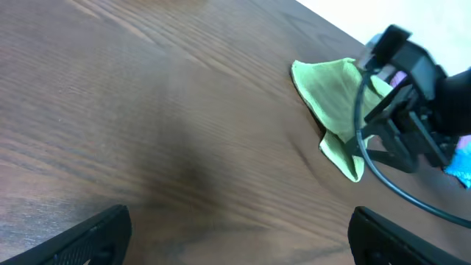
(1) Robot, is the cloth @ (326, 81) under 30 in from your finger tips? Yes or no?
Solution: Yes.
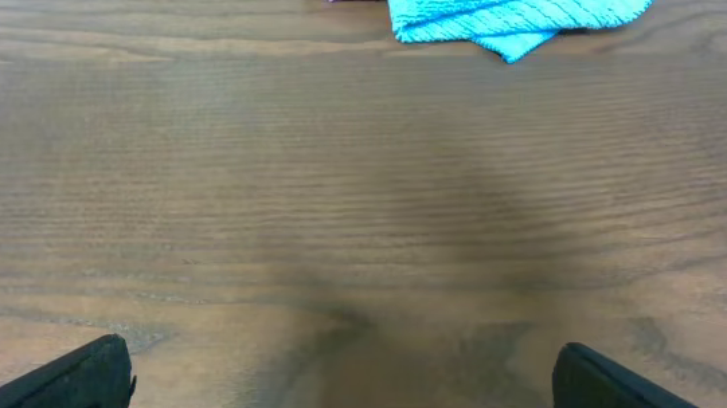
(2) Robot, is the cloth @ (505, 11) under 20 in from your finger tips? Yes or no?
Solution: Yes.
